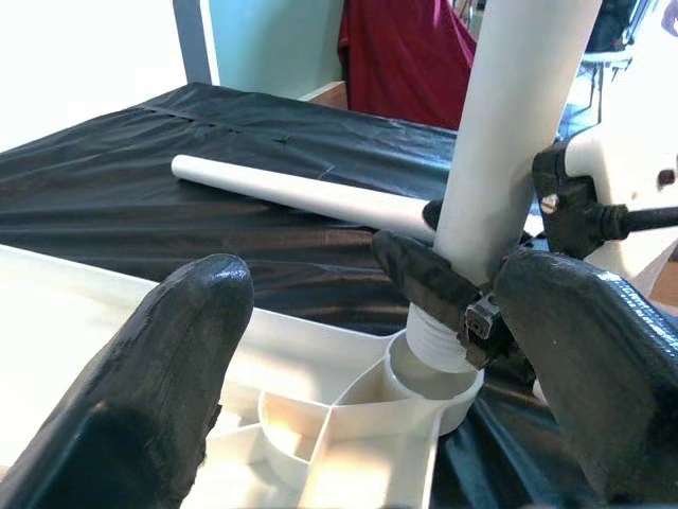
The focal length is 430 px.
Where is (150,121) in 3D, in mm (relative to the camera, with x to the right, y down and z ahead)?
(-295, -195, 633)

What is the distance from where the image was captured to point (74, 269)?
0.315 meters

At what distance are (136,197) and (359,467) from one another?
369 mm

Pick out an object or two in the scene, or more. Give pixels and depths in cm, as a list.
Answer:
- loose leg [298,191]: 44.9 cm

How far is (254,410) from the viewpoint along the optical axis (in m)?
0.239

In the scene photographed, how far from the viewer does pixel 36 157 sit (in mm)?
518

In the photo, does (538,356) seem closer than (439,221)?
Yes

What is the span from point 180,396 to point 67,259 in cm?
36.2

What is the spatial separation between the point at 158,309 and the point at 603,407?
7.3cm

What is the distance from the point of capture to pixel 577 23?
14.8 cm

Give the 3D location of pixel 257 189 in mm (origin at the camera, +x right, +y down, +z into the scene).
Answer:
(-97, -68, 459)

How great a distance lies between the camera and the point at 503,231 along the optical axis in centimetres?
18.3

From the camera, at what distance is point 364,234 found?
42.0 centimetres

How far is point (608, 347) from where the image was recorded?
0.214ft

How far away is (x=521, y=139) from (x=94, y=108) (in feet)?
2.184

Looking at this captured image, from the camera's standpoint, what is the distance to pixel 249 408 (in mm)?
240

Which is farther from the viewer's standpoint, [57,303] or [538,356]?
[57,303]

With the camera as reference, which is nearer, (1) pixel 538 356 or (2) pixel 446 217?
(1) pixel 538 356
